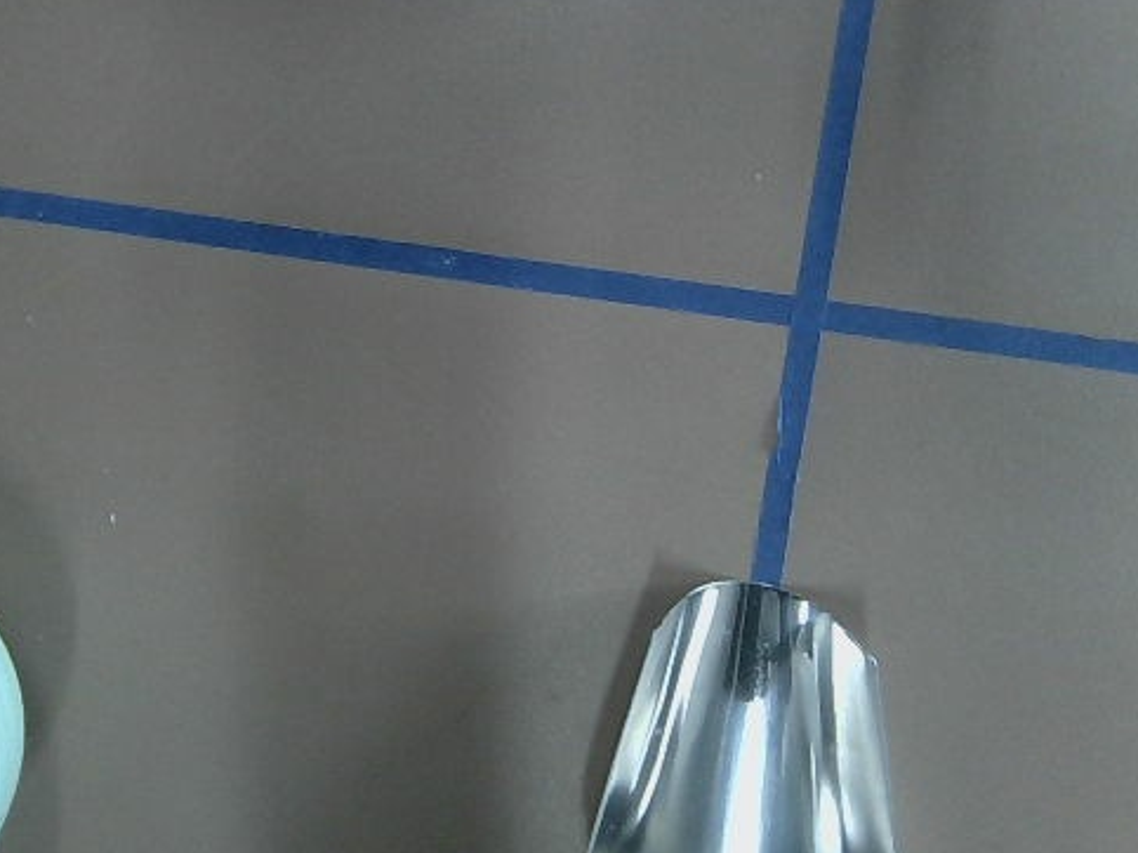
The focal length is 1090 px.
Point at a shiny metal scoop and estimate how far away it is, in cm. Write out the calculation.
Pixel: (745, 799)
Edges: (616, 756), (884, 756)
Apparent size = 884 − 616 = 268 px
Real size ≈ 8.4 cm
Distance from the camera = focal length × real size ÷ apparent size = 1090 × 8.4 ÷ 268 = 34.2 cm
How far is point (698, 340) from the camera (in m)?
0.355
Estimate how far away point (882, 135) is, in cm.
34.8
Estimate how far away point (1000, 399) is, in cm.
35.0
